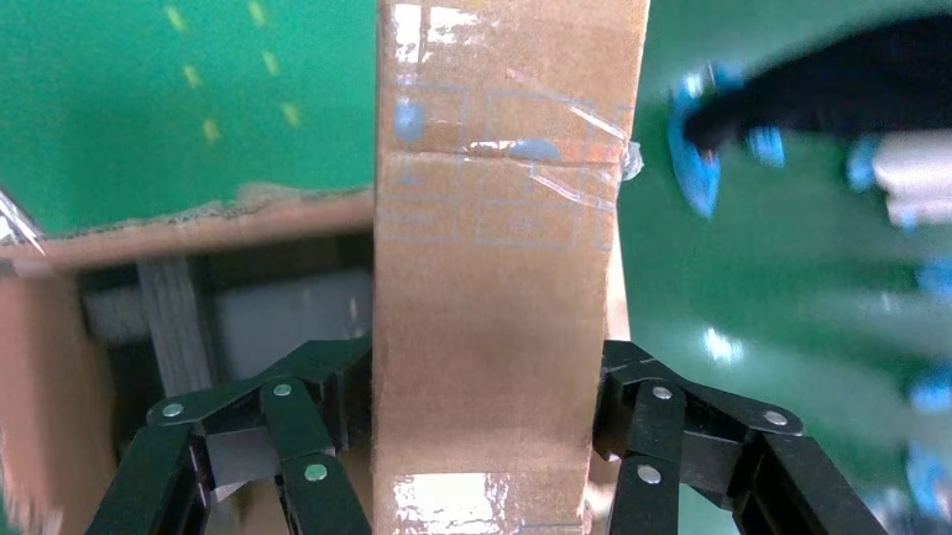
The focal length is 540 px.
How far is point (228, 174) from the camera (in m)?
0.51
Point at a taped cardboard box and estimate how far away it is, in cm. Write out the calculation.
Location: (491, 247)
Edge pixels: (374, 275), (607, 279)
Size in pixels = sqrt((607 - 374)^2 + (279 - 275)^2) = 233 px
Actual size ≈ 5.1 cm
Distance from the camera = focal length * actual size / size in pixels = 540 * 5.1 / 233 = 11.8 cm
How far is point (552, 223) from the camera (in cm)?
11.5
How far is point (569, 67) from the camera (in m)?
0.11
